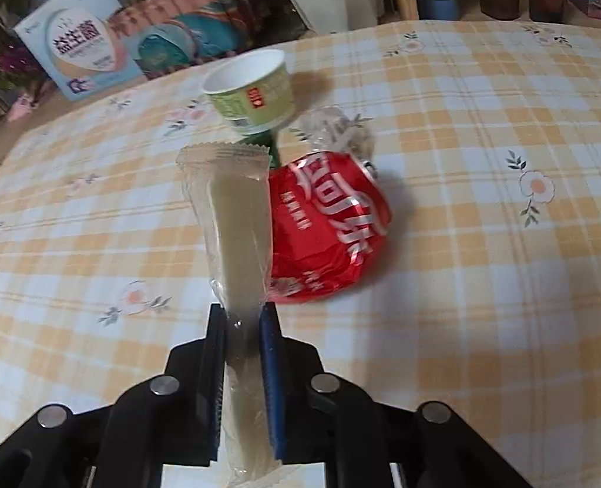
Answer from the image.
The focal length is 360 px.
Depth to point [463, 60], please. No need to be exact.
33 centimetres.
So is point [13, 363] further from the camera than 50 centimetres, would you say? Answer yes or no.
No.
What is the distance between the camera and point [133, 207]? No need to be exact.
33 centimetres.
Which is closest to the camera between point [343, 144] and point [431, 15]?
Point [343, 144].
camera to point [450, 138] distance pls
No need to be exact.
27 centimetres.
